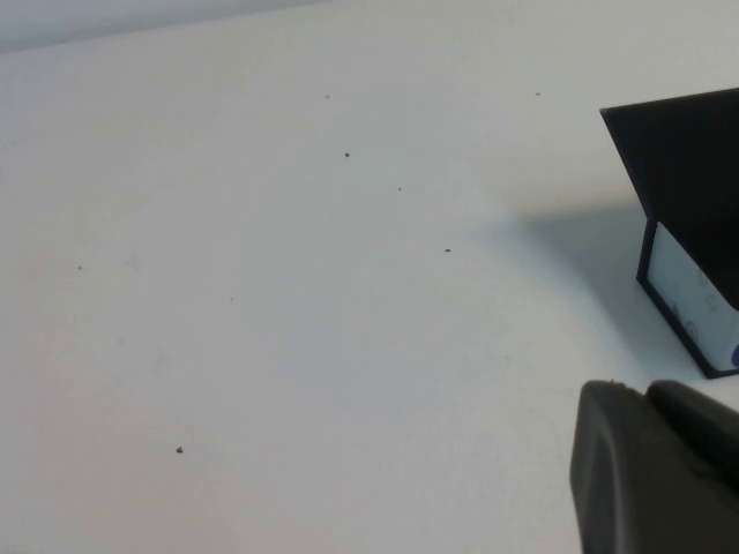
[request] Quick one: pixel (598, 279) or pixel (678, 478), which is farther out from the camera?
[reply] pixel (598, 279)
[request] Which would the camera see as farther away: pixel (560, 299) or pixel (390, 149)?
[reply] pixel (390, 149)
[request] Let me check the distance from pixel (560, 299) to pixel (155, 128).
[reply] 385mm
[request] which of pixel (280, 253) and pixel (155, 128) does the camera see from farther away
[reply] pixel (155, 128)
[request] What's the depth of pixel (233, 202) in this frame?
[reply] 481mm
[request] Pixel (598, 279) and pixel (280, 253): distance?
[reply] 186mm
